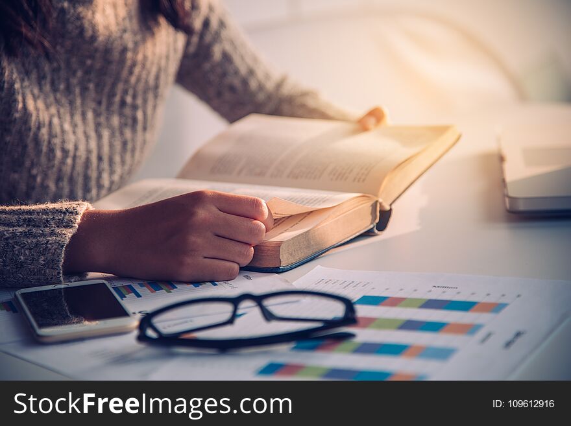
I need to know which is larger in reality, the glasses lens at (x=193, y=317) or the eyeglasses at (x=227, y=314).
The eyeglasses, in real size.
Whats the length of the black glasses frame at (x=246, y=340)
I'd guess 12.5cm.
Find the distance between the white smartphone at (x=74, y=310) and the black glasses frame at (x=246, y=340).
That's roughly 12.7cm.
